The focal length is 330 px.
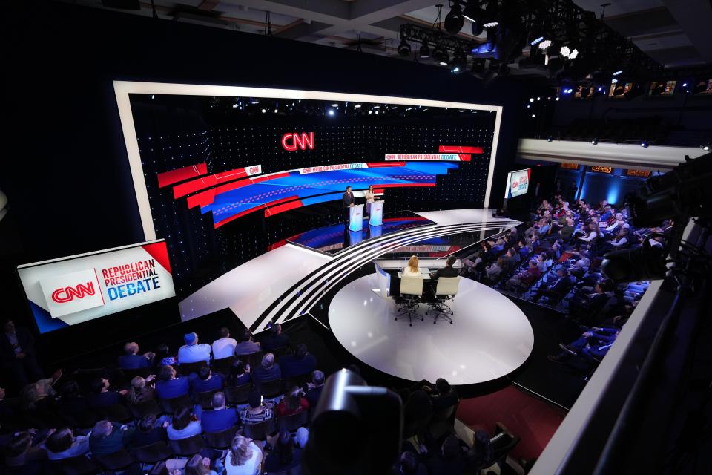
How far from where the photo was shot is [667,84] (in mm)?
12172

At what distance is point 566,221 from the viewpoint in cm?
1005

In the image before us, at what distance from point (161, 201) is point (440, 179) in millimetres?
10172

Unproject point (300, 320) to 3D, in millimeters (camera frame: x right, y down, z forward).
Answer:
(-984, 1454, 5758)

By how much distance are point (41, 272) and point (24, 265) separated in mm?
192

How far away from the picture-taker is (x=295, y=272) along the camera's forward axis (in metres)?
7.46

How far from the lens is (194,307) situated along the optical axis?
604 centimetres

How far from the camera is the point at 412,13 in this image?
22.7 feet

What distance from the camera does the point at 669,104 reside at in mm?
12359

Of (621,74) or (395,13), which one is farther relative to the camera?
(621,74)

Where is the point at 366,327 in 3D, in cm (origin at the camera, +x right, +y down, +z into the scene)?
(16, 146, 531)

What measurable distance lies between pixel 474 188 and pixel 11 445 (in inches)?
540

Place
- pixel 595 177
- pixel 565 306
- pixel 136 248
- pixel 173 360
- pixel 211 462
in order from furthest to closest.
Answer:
1. pixel 595 177
2. pixel 565 306
3. pixel 136 248
4. pixel 173 360
5. pixel 211 462

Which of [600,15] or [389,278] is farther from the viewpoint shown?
[600,15]

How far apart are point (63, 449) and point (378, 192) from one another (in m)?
10.3

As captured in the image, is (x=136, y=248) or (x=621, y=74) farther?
(x=621, y=74)

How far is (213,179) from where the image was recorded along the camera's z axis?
23.9 ft

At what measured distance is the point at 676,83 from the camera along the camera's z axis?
1191 centimetres

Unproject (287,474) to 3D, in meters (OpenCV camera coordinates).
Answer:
(-0.54, 1.87, 2.59)

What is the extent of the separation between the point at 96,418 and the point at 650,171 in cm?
1853

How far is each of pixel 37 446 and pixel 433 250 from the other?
793 centimetres

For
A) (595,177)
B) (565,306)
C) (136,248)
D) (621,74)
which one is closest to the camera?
(136,248)

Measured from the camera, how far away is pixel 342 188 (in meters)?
11.3
